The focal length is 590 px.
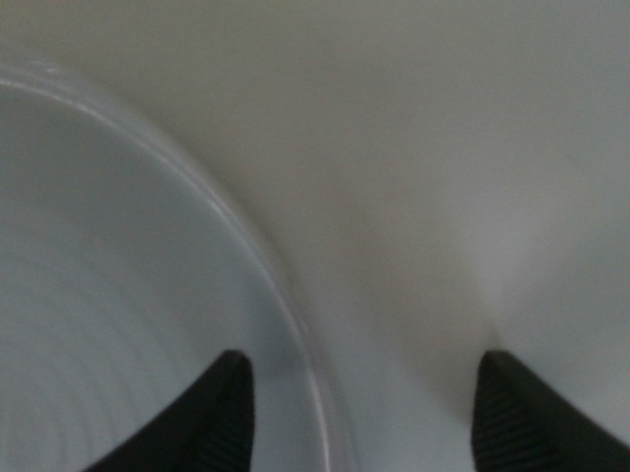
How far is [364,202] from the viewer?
0.427 feet

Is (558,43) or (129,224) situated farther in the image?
(129,224)

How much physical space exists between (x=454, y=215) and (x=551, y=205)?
0.065ft

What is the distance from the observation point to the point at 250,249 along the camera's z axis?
0.443 feet

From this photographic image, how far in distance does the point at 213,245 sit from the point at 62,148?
0.137 feet

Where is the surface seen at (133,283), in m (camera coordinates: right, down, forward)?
(-0.043, 0.011, 0.143)

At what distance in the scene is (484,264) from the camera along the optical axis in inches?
5.02

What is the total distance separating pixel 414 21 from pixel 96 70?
71mm

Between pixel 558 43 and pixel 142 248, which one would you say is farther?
pixel 142 248

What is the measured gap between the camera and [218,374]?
0.337 feet

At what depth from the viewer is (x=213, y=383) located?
0.099 meters

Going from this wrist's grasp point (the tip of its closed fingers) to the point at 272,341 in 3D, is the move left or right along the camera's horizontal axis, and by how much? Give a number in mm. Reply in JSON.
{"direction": "left", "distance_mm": 20}

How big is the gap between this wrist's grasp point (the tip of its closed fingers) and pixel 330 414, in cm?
2.6

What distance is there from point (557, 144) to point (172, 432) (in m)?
0.090

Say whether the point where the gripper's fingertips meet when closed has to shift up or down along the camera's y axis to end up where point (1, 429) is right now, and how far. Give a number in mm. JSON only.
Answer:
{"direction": "down", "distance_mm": 21}

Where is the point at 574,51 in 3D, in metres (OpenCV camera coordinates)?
(0.051, -0.036, 0.115)

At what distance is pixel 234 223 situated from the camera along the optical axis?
0.134m

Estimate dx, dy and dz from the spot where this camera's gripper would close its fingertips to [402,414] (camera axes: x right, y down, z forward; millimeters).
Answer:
(10, 11, 21)

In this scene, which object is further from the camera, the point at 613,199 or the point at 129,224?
the point at 129,224

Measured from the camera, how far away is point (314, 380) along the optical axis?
14.0 centimetres

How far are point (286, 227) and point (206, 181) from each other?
2.1cm

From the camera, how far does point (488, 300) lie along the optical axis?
0.129 meters

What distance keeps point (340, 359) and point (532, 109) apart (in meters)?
0.069

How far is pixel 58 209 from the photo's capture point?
144 millimetres

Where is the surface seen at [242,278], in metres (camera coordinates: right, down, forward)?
(-0.017, 0.010, 0.136)
